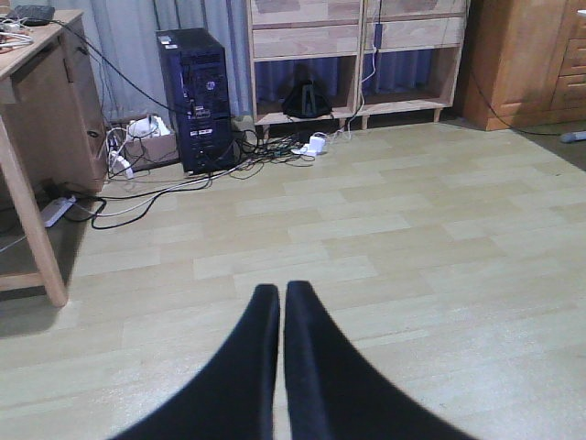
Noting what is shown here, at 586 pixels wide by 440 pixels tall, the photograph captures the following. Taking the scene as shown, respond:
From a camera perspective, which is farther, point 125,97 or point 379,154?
point 125,97

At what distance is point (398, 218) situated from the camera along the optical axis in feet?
5.962

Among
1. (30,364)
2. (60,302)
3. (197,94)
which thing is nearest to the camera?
(30,364)

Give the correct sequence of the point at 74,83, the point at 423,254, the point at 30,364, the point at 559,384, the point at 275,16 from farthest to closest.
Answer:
the point at 275,16
the point at 74,83
the point at 423,254
the point at 30,364
the point at 559,384

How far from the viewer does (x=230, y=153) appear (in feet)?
7.224

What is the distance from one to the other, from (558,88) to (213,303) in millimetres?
2309

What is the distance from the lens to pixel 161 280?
1.518 m

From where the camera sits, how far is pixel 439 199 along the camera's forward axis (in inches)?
76.44

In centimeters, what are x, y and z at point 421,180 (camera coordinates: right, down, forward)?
(64.2, -10.1, 210.0)

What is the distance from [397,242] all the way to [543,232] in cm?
55.0

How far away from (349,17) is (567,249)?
145.2 centimetres

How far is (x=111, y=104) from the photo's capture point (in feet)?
8.666

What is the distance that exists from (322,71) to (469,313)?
183.4 cm

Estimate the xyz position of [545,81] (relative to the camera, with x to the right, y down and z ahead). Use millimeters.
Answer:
(1444, -666, 2512)

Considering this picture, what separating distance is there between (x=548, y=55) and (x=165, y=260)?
223.9cm

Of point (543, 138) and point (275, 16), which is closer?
point (275, 16)

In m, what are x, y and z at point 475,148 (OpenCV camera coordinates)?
(1.004, -0.276, 2.373)

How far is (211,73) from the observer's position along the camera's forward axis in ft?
6.517

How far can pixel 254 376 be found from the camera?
74 mm

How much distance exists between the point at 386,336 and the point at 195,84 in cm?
132.1

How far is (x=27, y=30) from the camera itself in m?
1.611

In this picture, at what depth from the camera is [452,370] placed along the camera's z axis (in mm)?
1180
